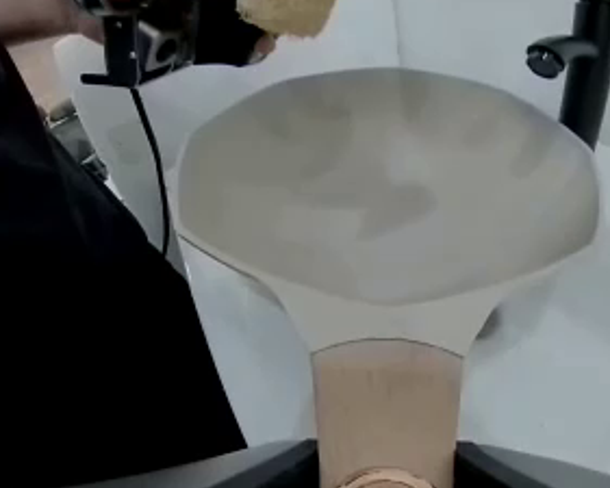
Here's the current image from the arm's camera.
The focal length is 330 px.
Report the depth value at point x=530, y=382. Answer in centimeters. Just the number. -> 14.4
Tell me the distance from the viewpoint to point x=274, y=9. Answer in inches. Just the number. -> 5.3
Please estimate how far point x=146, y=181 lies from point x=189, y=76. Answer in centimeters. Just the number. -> 16.7
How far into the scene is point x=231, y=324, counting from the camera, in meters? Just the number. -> 0.236
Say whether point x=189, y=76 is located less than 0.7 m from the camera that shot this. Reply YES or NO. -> YES
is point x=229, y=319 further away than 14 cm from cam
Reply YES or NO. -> YES
